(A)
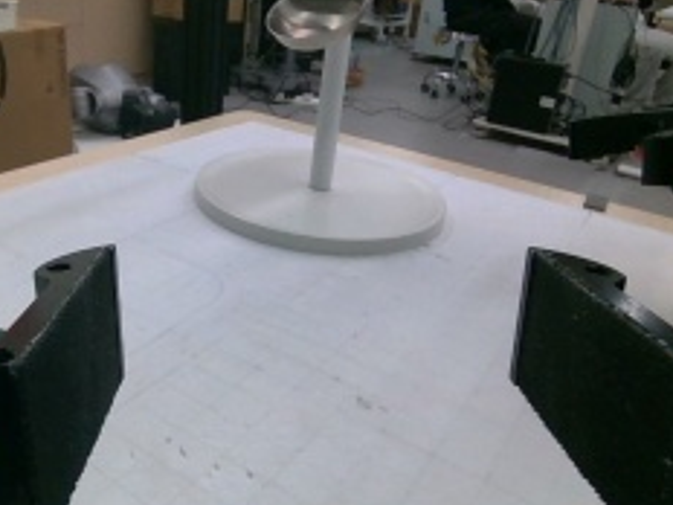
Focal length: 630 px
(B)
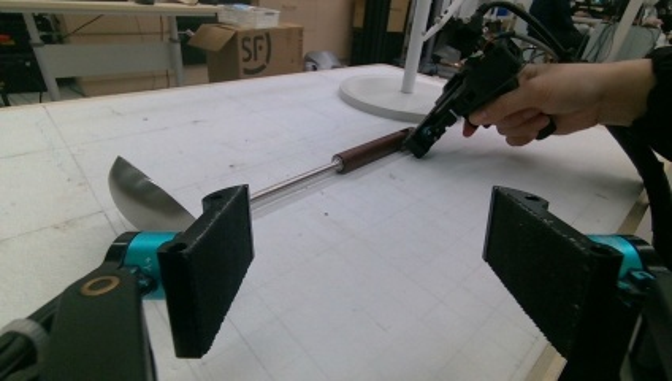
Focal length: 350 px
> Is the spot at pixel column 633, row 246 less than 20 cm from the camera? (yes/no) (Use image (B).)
yes
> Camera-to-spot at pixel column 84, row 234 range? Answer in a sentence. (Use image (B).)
The estimated depth of the spot at pixel column 84, row 234 from the camera is 21.9 cm.
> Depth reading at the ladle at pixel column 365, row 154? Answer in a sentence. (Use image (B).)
Measured from the camera, the ladle at pixel column 365, row 154 is 32.8 cm away.
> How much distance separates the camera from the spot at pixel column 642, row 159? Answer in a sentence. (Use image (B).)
The camera is separated from the spot at pixel column 642, row 159 by 33.4 cm.
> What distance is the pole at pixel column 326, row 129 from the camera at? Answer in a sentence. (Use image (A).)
The distance from the camera to the pole at pixel column 326, row 129 is 50.8 cm.
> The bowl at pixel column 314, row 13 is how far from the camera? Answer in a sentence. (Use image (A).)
The bowl at pixel column 314, row 13 lies at roughly 44.4 cm from the camera.
